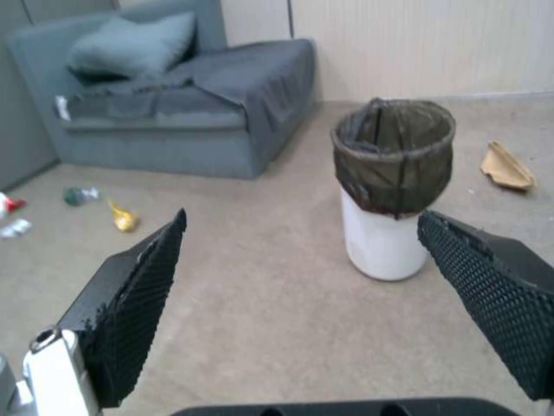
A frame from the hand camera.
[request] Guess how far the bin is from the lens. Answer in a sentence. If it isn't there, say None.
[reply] Measured from the camera, the bin is 0.56m away.
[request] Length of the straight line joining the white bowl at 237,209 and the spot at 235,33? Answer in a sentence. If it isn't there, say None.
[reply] None
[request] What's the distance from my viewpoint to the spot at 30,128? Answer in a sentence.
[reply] The distance between the camera and the spot at 30,128 comes out to 1.62m.
